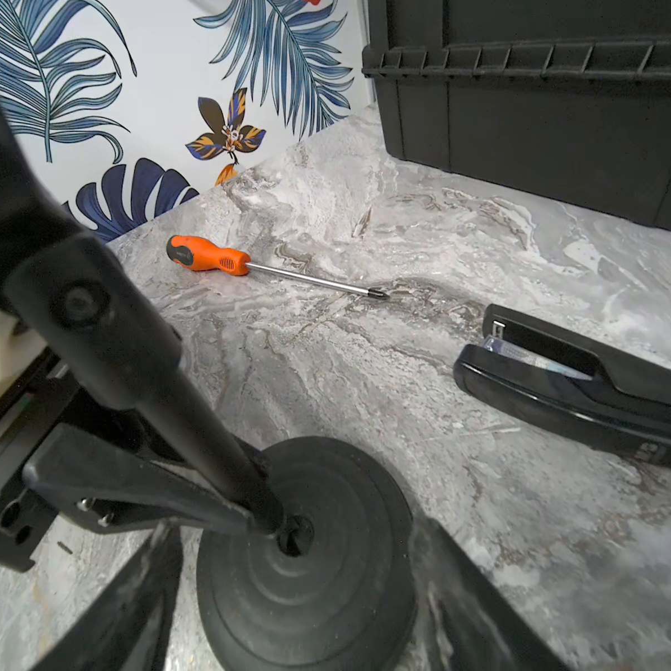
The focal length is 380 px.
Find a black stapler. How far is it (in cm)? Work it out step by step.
Position in the image: (590, 392)
Edges: (566, 436), (602, 344)
Apparent span = √((602 - 566)² + (436 - 344)²) = 99 px
True span ≈ 4.7 cm
Distance = focal length · true span / apparent span = 380 · 4.7 / 99 = 18.0 cm
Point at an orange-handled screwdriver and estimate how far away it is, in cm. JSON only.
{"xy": [195, 253], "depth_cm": 39.7}
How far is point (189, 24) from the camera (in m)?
0.544
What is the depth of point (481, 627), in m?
0.063
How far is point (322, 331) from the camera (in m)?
0.299
